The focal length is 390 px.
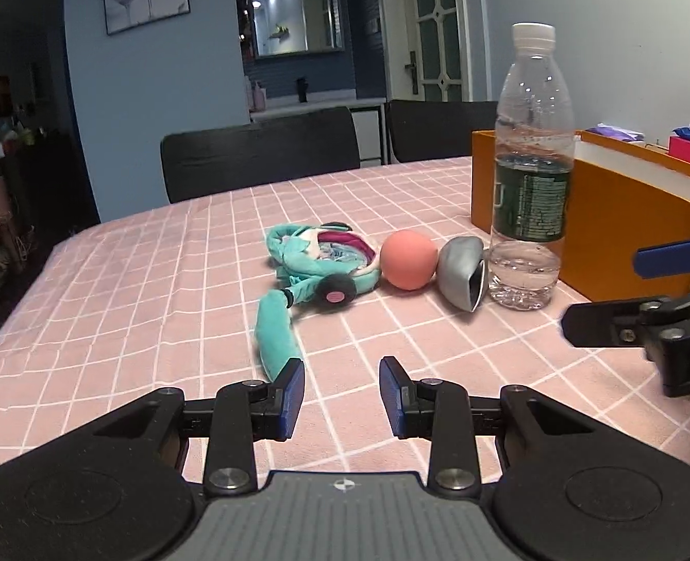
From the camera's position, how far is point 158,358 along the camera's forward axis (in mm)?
274

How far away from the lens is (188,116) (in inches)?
66.13

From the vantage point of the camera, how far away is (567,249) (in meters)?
0.30

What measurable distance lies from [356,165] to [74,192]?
3107 mm

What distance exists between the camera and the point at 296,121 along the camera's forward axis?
73.7cm

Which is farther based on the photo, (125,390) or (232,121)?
(232,121)

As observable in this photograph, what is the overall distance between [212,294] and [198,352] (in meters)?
0.09

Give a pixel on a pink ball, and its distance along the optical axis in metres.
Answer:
[408, 260], 0.309 metres

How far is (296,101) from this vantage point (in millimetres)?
2333

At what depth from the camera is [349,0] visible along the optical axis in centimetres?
208.0

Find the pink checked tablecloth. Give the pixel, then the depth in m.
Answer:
(135, 302), 0.355 m

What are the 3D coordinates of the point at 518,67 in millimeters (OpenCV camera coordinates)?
(120, -147, 218)

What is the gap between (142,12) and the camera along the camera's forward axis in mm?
1343

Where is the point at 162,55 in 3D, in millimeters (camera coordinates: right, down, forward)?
(-892, -1089, 1494)

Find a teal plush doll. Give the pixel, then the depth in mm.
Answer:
[313,265], 309 mm

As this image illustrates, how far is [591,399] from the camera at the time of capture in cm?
19.7

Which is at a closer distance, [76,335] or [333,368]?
[333,368]

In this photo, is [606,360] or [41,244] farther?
[41,244]

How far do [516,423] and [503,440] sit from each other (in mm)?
11

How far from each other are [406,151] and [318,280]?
2.083ft
